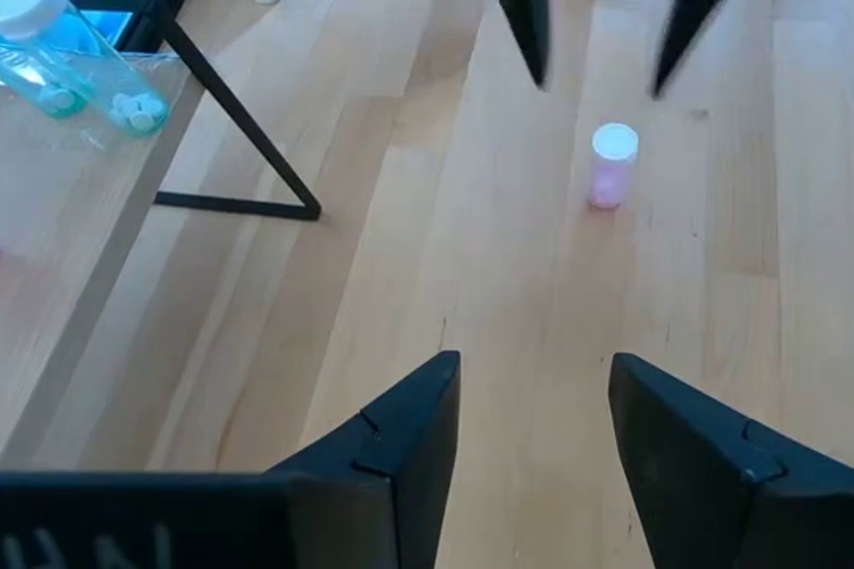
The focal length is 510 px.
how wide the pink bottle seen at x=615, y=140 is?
1.0 in

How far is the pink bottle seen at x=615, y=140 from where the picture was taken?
12.0 in

